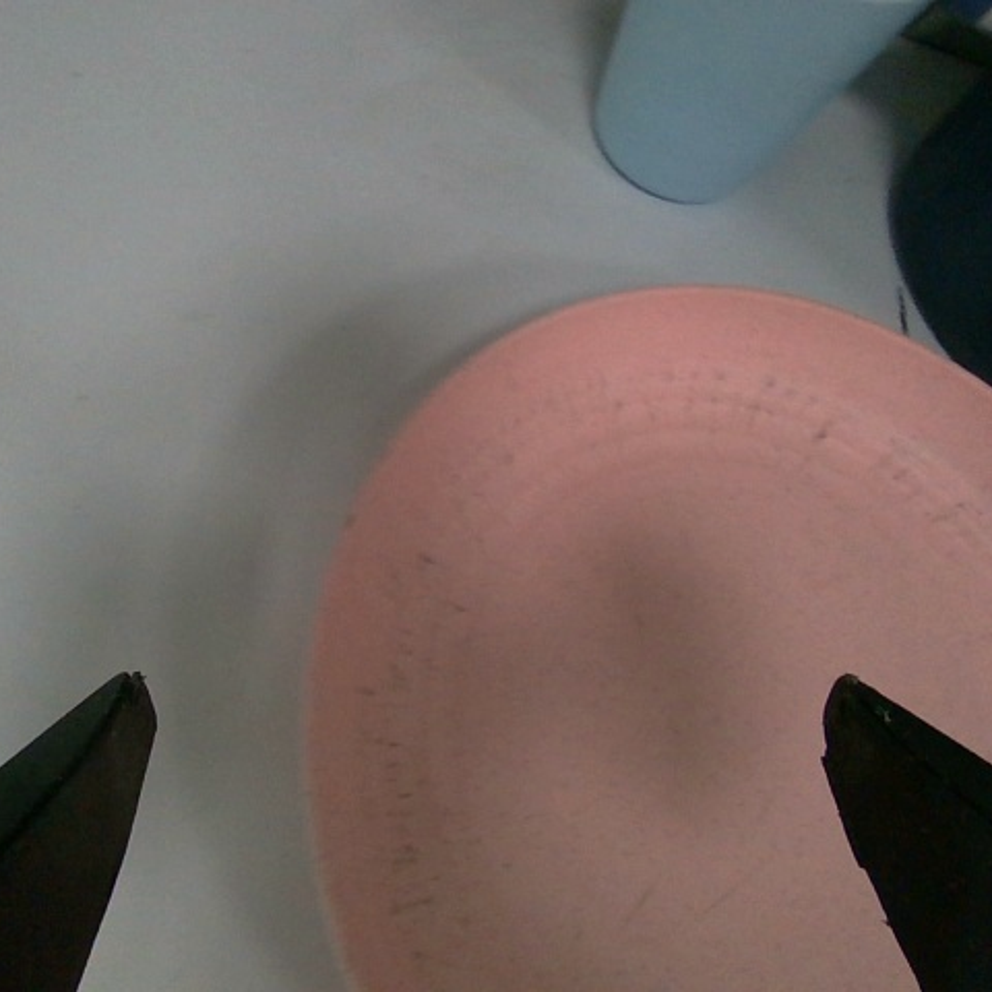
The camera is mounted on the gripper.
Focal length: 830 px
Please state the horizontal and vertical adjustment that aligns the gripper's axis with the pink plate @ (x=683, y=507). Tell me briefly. It's 6.7 cm right and 3.9 cm down.
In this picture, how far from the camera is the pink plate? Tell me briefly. 21.7 cm.
